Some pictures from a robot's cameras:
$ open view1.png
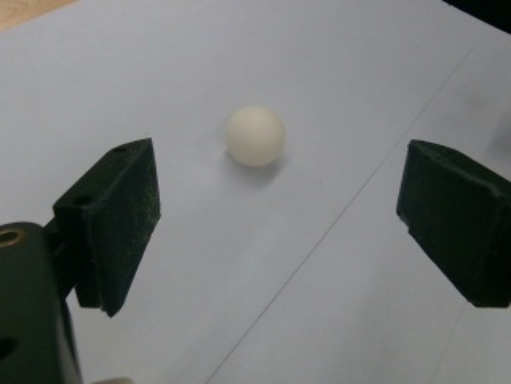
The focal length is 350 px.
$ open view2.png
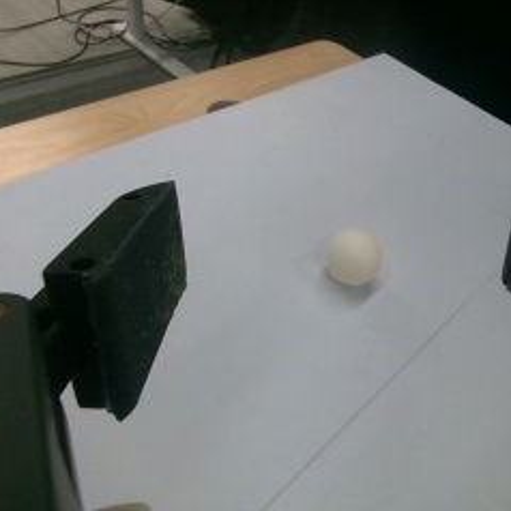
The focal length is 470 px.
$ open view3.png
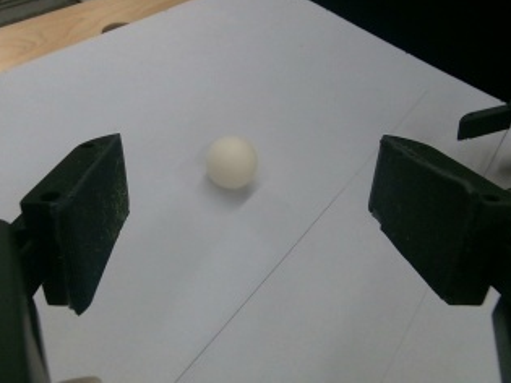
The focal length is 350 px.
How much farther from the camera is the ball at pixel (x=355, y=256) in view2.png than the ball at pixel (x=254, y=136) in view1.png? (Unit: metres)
0.102 metres
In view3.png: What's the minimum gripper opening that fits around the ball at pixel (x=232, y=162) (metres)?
0.039 metres
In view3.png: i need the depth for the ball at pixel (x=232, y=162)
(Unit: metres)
0.256 metres
